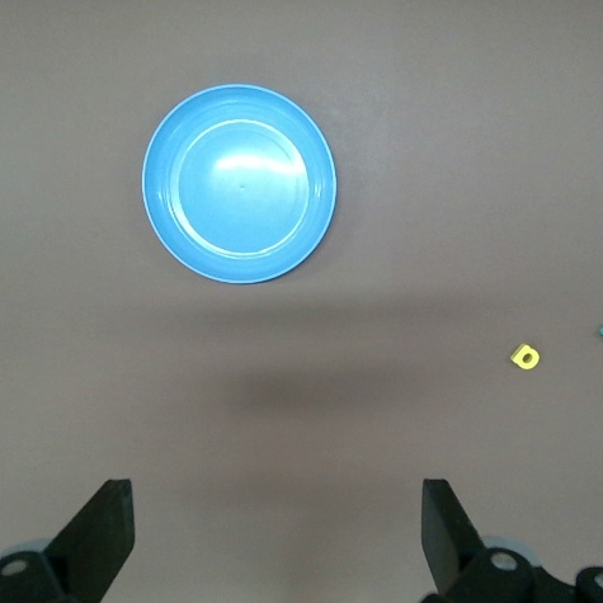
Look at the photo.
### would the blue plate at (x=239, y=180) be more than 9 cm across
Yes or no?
yes

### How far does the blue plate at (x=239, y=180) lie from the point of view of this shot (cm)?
Approximately 51.7 cm.

